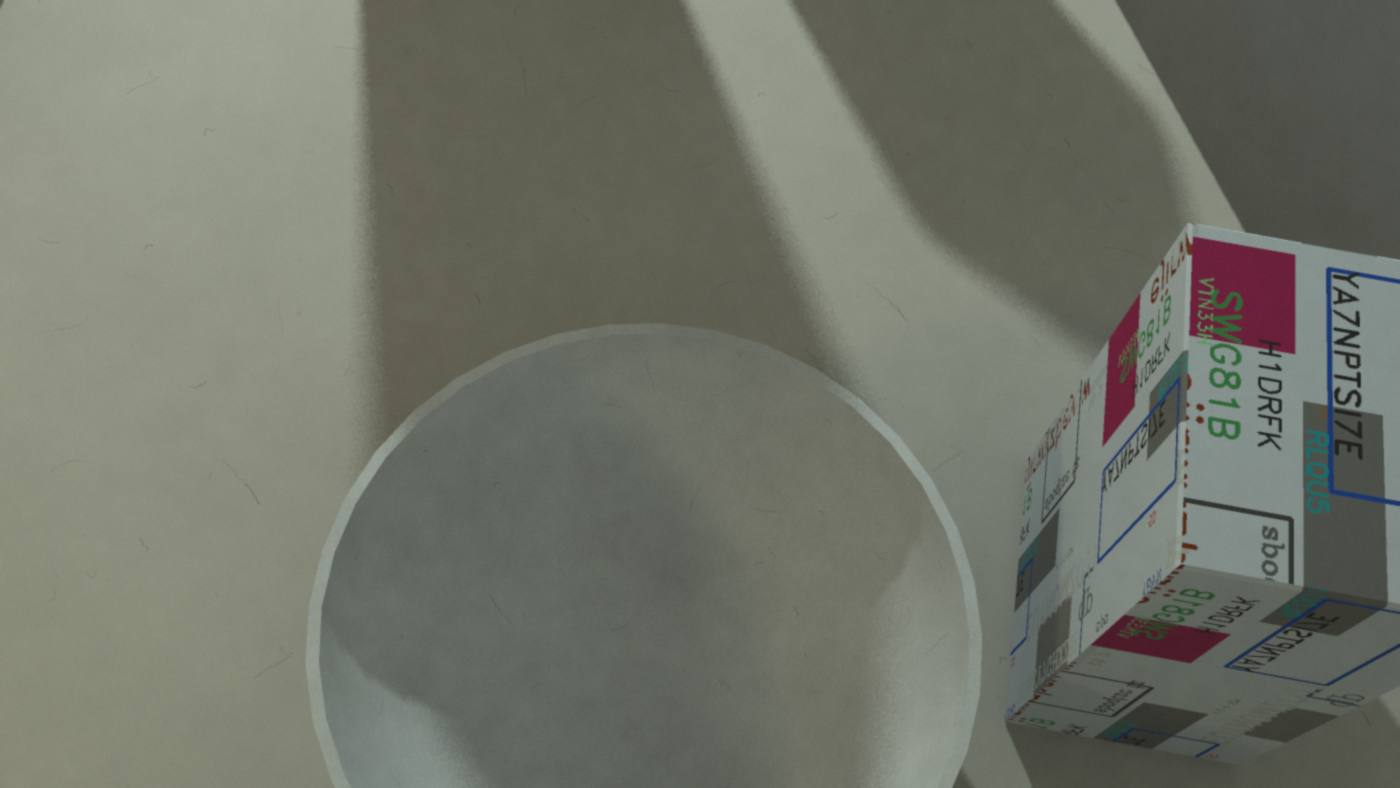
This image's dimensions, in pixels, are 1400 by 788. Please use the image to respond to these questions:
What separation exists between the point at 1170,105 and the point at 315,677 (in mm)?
332

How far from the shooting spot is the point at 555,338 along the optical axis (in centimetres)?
37.8

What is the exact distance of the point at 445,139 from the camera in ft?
1.548

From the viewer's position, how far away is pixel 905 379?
0.445m

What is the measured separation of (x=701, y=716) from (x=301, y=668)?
109mm

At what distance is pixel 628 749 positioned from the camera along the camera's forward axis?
390mm

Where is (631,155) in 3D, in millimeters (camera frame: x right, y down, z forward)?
(-22, -76, 473)

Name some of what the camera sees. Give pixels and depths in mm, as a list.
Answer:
- bowl (643, 582): 410 mm

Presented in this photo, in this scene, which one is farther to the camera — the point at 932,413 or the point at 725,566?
the point at 932,413

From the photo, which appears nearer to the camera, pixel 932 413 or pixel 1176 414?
pixel 1176 414

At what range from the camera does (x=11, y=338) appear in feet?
1.425

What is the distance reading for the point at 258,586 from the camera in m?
0.407

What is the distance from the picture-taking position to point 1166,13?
99.6 cm

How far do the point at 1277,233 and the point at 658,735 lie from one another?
2.286ft

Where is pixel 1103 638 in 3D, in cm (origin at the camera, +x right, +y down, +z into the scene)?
(8.9, 5.4, 32.5)

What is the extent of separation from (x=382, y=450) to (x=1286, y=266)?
21.2 cm

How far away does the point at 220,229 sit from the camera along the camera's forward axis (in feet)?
1.488

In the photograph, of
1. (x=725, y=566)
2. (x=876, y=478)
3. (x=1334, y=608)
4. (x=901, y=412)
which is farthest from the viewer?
(x=901, y=412)
